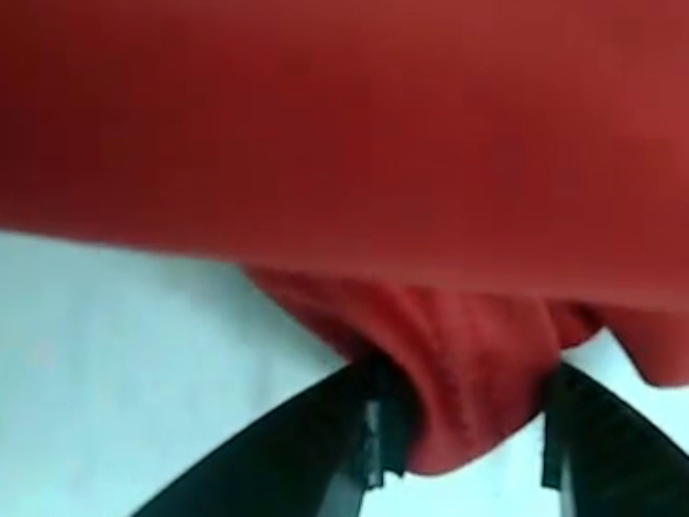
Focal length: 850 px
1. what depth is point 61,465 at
I'd estimate 13.3 cm.
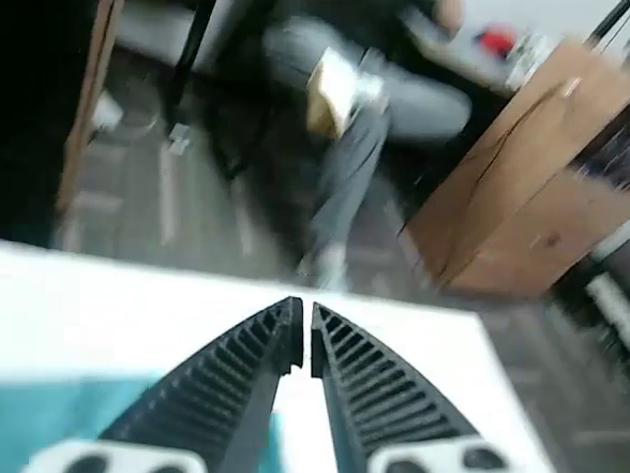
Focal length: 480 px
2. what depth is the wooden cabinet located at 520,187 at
I'd estimate 143.0 cm.
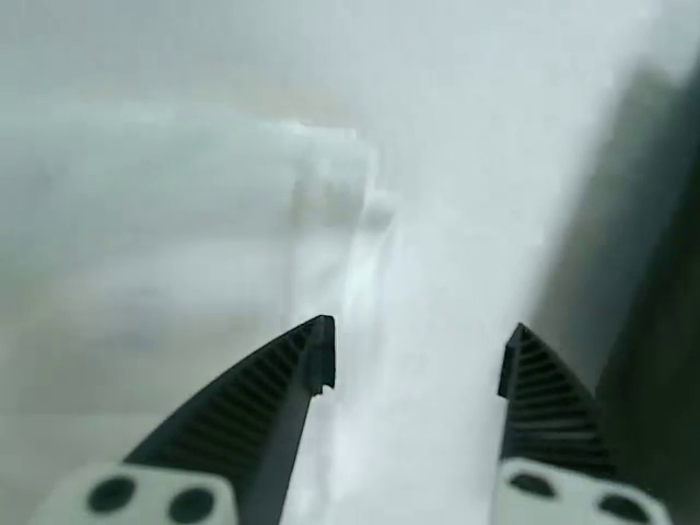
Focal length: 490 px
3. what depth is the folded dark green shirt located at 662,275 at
I'd estimate 13.9 cm.
